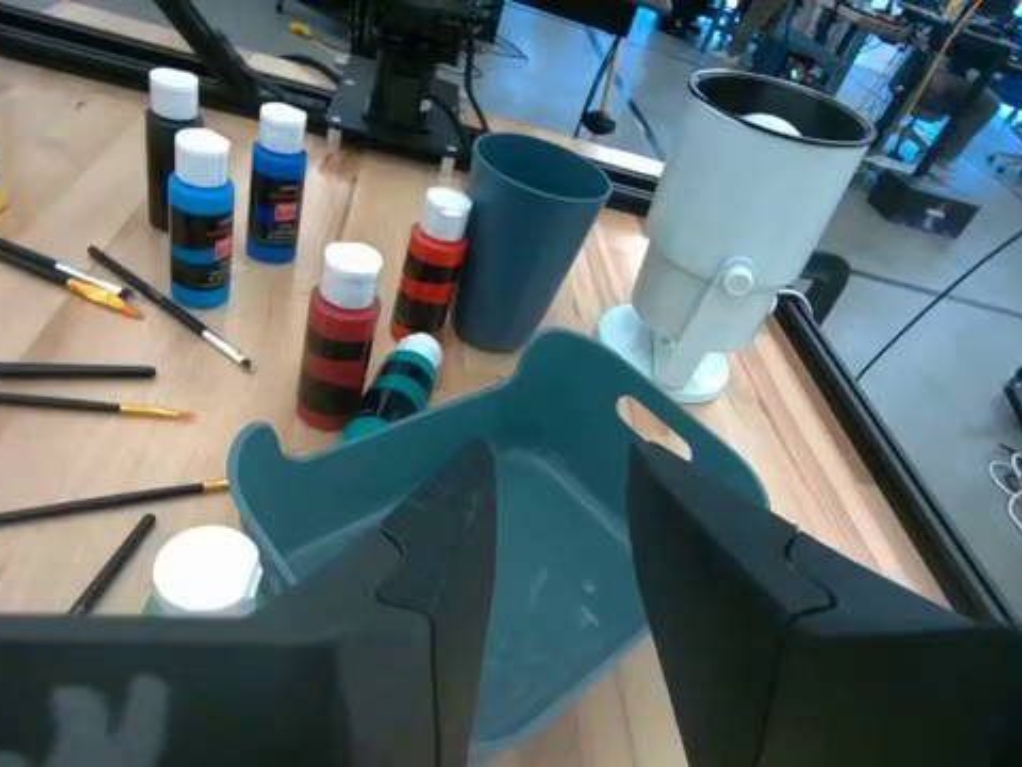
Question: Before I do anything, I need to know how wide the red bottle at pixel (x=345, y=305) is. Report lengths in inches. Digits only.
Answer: 1.2

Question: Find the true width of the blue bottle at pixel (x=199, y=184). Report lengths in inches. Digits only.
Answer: 1.3

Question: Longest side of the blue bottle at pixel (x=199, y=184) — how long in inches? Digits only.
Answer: 4.0

